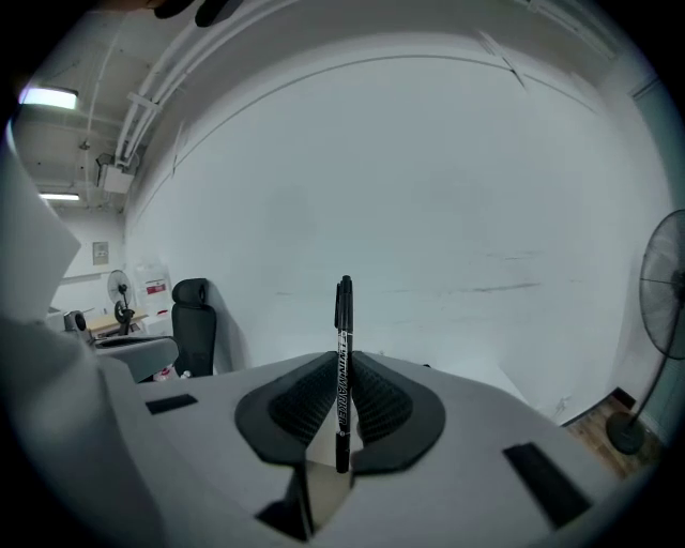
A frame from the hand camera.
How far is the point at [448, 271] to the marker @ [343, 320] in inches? 19.2 inches
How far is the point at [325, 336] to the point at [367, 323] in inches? 7.1 inches
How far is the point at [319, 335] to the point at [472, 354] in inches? 23.4 inches
